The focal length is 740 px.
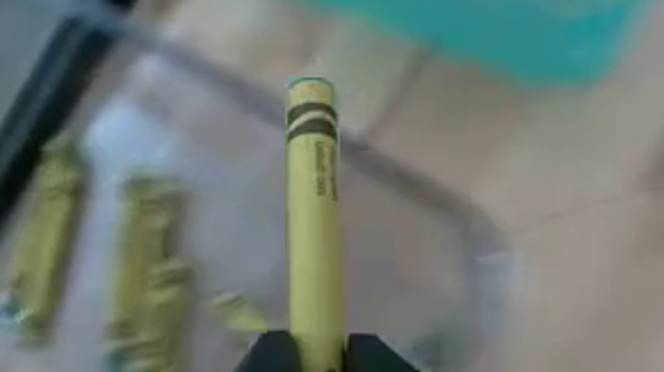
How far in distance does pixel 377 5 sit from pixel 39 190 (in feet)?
0.56

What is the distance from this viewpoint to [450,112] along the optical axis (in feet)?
0.94

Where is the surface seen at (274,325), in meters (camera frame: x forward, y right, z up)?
(0.283, -0.023, -0.054)

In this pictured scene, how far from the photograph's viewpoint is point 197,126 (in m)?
0.32

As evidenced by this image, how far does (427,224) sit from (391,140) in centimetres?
3.7

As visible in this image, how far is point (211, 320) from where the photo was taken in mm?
290

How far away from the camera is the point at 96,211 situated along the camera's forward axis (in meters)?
0.32

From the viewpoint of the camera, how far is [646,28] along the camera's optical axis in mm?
275

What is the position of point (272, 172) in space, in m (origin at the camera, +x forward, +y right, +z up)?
(0.302, -0.025, 0.005)

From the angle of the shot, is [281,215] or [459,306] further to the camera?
[281,215]

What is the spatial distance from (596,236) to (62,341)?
0.22 meters

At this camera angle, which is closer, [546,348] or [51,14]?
[546,348]

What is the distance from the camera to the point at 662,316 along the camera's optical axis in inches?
9.76

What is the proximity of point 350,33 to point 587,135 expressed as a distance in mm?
101

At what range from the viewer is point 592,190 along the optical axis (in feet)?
0.87

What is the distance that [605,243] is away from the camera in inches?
10.19

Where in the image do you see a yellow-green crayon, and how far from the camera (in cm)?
(313,213), 11.2 cm

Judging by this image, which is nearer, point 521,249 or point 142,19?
point 521,249
